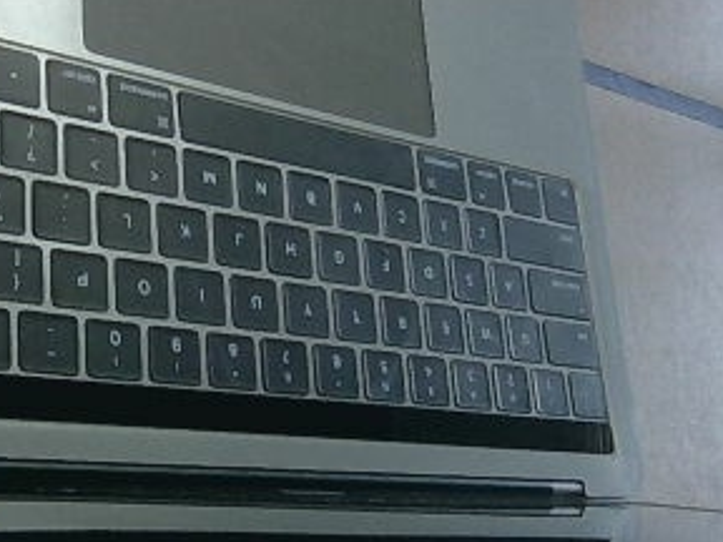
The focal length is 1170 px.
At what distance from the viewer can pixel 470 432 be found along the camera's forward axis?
0.387m

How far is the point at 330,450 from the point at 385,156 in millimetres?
108

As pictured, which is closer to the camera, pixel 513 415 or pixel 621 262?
pixel 513 415

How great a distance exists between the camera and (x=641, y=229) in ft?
1.626

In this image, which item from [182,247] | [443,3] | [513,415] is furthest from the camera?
[443,3]

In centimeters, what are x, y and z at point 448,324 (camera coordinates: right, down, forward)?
(2.9, 1.8, 39.5)

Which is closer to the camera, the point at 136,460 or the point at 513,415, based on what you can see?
the point at 136,460

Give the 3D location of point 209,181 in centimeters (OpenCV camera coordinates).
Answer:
(-4.6, -2.7, 35.0)

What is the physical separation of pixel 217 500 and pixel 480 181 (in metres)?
0.166

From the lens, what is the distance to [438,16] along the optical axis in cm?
44.2

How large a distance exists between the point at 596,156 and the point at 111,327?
249mm

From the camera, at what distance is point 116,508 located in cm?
29.9

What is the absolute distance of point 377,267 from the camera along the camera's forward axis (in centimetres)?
38.3

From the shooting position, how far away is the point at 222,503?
0.322 m

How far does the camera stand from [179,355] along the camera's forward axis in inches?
12.77

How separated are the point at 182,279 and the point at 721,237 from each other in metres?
0.289

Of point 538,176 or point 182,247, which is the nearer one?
point 182,247

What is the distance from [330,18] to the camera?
40.4 centimetres

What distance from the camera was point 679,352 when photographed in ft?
1.599

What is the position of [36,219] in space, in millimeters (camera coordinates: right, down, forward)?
(-87, -14, 308)

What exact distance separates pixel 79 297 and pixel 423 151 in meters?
0.150

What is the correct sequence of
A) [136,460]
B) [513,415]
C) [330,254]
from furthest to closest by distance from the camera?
[513,415] > [330,254] > [136,460]

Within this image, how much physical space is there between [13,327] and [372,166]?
0.476 feet
